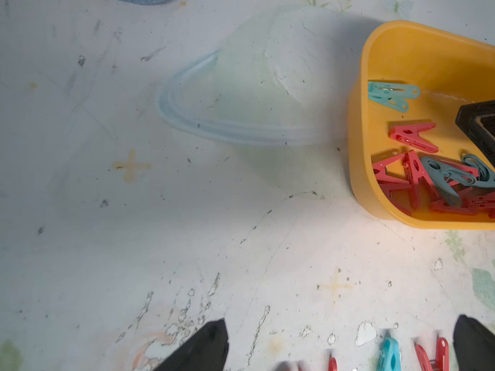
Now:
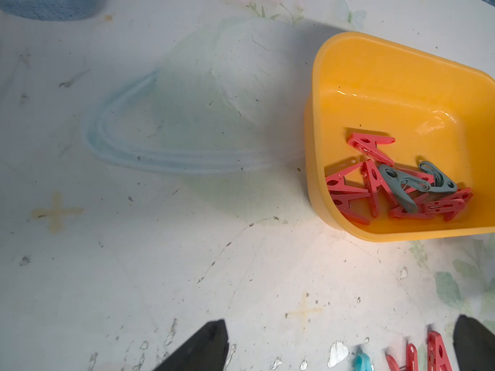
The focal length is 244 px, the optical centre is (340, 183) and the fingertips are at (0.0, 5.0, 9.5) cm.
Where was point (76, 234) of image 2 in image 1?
[144, 185]
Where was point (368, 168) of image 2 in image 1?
[410, 159]
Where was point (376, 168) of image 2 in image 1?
[419, 159]
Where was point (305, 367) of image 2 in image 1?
[333, 341]
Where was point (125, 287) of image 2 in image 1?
[179, 238]
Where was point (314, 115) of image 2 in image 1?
[361, 101]
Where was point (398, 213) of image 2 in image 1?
[439, 206]
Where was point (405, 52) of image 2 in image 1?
[455, 36]
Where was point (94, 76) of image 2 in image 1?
[168, 52]
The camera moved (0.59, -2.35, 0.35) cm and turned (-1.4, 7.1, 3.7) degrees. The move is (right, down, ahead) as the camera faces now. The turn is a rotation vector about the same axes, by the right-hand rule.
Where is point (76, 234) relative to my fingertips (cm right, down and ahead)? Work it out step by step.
Same point in image 1: (144, 185)
Lens distortion: small, but non-square pixels can throw off triangulation
Depth ≈ 16.2 cm
Right of the camera ≈ -17.6 cm
Down from the camera ≈ 3.1 cm
From the fingertips = (right, down, depth) − fingertips = (-17.6, 3.1, 16.2) − (0.0, 5.0, 9.5) = (-17.6, -1.9, 6.7) cm
Would the fingertips close on that exact spot? no
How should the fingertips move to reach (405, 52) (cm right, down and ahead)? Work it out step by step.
Same point in image 1: (455, 36)
Lens distortion: small
Corrected for the turn = (455, 36) rotated by (1.4, -7.1, -3.7) degrees = (412, 29)
Parallax in y = 29 − 52 = -23 px
Pixels from centre = 29 − 183 = -154 px
Depth = (focal length × move down − pixels from centre × move ahead) ÷ parallax = (244 × (-2.35) − (-154) × 0.35) ÷ (-23) = (-573.4 − (-53.9)) ÷ (-23) = -519.5 ÷ (-23) = 22.6 cm
Right of the camera ≈ 6.1 cm
Down from the camera ≈ -11.4 cm
From the fingertips = (right, down, depth) − fingertips = (6.1, -11.4, 22.6) − (0.0, 5.0, 9.5) = (6.1, -16.4, 13.1) cm
Would the fingertips close on that exact spot? no
